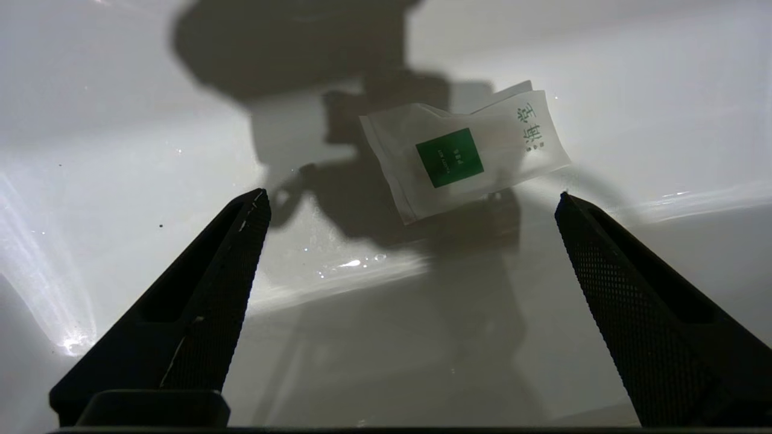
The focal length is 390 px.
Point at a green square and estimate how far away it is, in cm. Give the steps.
Pixel: (449, 154)
Opposite edges: (424, 166), (476, 149)
Size in the image = sqrt((476 - 424)^2 + (166 - 149)^2) = 55 px
Actual size: about 2.7 cm
Depth = focal length * actual size / size in the image = 390 * 2.7 / 55 = 19.1 cm
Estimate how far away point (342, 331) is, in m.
0.22
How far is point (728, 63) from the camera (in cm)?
21.2
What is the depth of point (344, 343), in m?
0.22
